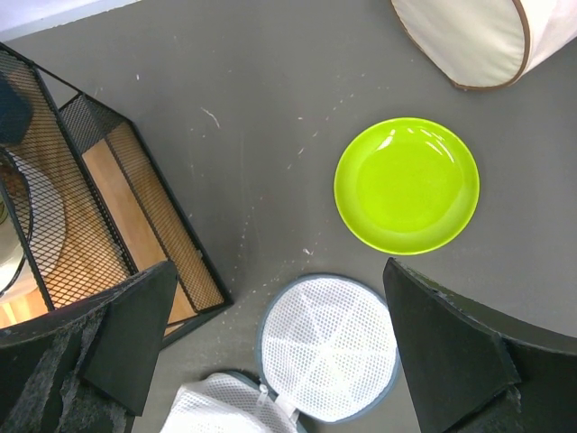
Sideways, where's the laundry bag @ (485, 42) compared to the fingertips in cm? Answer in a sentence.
The lateral offset of the laundry bag @ (485, 42) from the gripper fingertips is 18.1cm to the right.

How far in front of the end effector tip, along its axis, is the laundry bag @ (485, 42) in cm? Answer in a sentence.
The approach-axis offset between the TCP and the laundry bag @ (485, 42) is 24.1cm.

